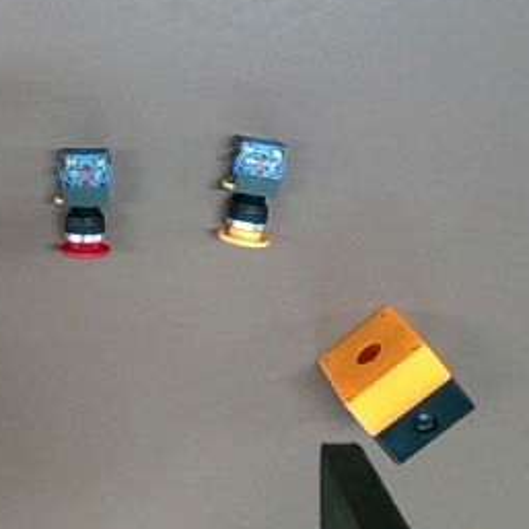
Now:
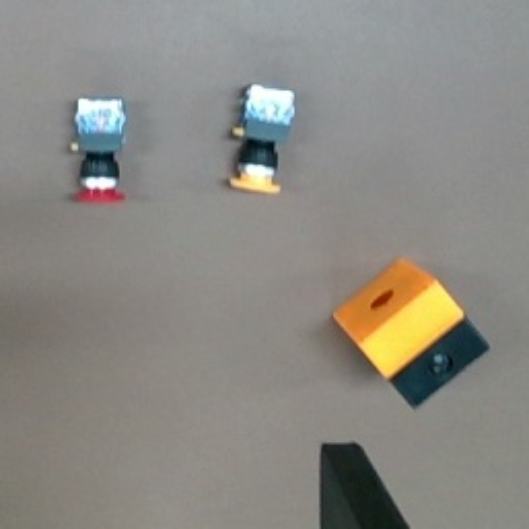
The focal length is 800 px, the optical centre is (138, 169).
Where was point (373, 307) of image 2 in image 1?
[360, 361]
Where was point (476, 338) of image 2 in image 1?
[462, 398]
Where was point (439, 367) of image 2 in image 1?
[424, 426]
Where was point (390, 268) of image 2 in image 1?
[377, 316]
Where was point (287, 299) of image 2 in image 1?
[273, 346]
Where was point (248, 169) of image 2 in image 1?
[236, 224]
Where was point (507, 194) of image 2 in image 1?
[497, 243]
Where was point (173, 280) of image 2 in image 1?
[159, 329]
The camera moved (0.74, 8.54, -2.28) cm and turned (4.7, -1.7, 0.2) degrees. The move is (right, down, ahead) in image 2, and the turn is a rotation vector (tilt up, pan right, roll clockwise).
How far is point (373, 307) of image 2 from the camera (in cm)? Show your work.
Match in image 1: (360, 361)
Lens distortion: small
Corrected for the turn = (360, 361) rotated by (-4.7, 1.7, -0.2) degrees = (392, 433)
Parallax in y = 433 - 307 = 126 px
Pixels from centre = 433 - 169 = 264 px
Depth = (focal length * move down - pixels from centre * move ahead) / parallax = (800 * 8.54 - 264 * (-2.28)) / 126 = (6832 - (-601.92)) / 126 = 7433.92 / 126 = 59.0 cm
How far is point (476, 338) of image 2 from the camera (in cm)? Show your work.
Match in image 1: (462, 398)
Lens distortion: small
Corrected for the turn = (462, 398) rotated by (-4.7, 1.7, -0.2) degrees = (500, 473)
Parallax in y = 473 - 338 = 135 px
Pixels from centre = 473 - 169 = 304 px
Depth = (focal length * move down - pixels from centre * move ahead) / parallax = (800 * 8.54 - 304 * (-2.28)) / 135 = (6832 - (-693.12)) / 135 = 7525.12 / 135 = 55.7 cm
